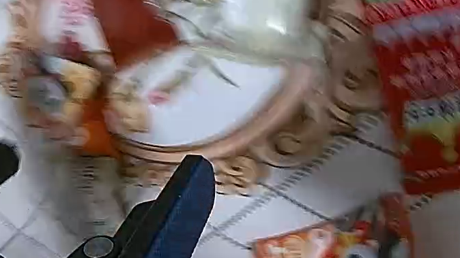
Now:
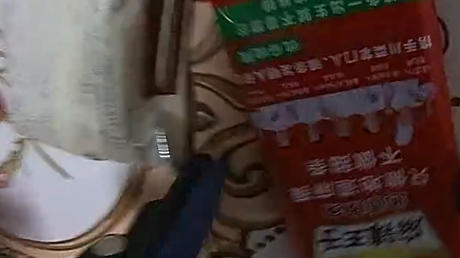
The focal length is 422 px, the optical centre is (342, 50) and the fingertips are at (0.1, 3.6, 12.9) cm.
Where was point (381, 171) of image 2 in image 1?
[446, 66]
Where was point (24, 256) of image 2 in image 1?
[159, 163]
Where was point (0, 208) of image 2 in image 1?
[148, 123]
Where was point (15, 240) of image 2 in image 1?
[152, 150]
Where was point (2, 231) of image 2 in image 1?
[140, 144]
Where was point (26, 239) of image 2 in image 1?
[164, 146]
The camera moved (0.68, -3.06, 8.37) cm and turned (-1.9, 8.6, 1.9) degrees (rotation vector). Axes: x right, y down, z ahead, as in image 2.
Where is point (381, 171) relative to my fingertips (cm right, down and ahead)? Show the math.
Match in image 1: (446, 66)
Lens distortion: small
With the camera's turn undone = (446, 66) rotated by (1.9, -8.6, -1.9) degrees = (381, 49)
Shift in y = 49 - 171 = -122 px
Pixels from centre = 49 - 50 = -1 px
Depth = (focal length * move down - pixels from centre * move ahead) / shift = (422 * (-3.06) - (-1) * 8.37) / (-122) = (-1291.32 - (-8.37)) / (-122) = -1282.95 / (-122) = 10.5 cm
Right of the camera = (x - centre x) * depth / focal length = (381 - 342) * 10.5 / 422 = 1.0 cm
Down from the camera = (y - centre y) * depth / focal length = (171 - 50) * 10.5 / 422 = 3.0 cm
Offset = (right, down, depth) - fingertips = (1.0, 3.0, 10.5) - (0.1, 3.6, 12.9) = (0.9, -0.6, -2.4) cm
Between the fingers? maybe
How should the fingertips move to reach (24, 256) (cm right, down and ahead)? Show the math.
Match in image 1: (159, 163)
Lens distortion: too large to triangulate
Depth by eye ~ 13.9 cm
Right of the camera ~ -15.1 cm
Down from the camera ~ 9.8 cm
Offset = (right, down, depth) - fingertips = (-15.1, 9.8, 13.9) - (0.1, 3.6, 12.9) = (-15.2, 6.2, 1.0) cm
Between the fingers? no
